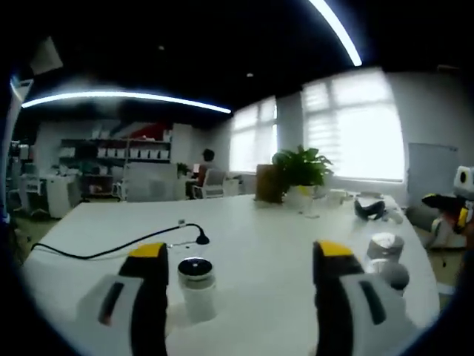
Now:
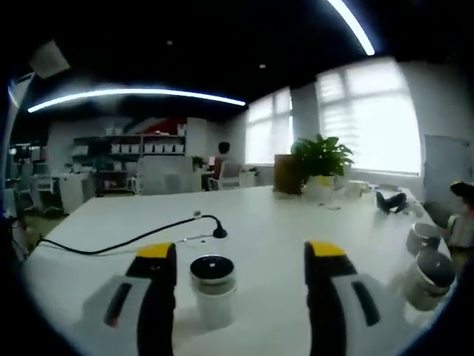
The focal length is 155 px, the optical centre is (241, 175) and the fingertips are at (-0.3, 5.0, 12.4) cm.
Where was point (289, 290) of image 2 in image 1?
[270, 290]
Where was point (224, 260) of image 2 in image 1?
[204, 262]
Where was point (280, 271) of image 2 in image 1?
[258, 273]
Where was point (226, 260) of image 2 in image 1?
[206, 262]
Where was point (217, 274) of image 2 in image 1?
[199, 272]
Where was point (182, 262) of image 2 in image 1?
[172, 264]
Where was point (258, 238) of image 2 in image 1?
[239, 244]
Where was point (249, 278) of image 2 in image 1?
[232, 279]
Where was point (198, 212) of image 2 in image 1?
[182, 220]
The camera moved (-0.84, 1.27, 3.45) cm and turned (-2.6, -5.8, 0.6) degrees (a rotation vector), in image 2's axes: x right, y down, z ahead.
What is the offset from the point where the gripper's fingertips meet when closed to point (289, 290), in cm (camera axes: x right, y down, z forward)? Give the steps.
Same point in image 1: (270, 290)
Lens distortion: too large to triangulate
Estimated depth ≈ 17.7 cm
Right of the camera ≈ 7.4 cm
Down from the camera ≈ 17.2 cm
Offset = (right, down, depth) - fingertips = (7.4, 17.2, 17.7) - (-0.3, 5.0, 12.4) = (7.7, 12.2, 5.3) cm
Between the fingers? no
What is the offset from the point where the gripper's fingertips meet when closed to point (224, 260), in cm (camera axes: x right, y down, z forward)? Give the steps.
Same point in image 1: (204, 262)
Lens distortion: too large to triangulate
Estimated depth ≈ 13.9 cm
Right of the camera ≈ -1.7 cm
Down from the camera ≈ 8.6 cm
Offset = (right, down, depth) - fingertips = (-1.7, 8.6, 13.9) - (-0.3, 5.0, 12.4) = (-1.4, 3.6, 1.5) cm
Between the fingers? no
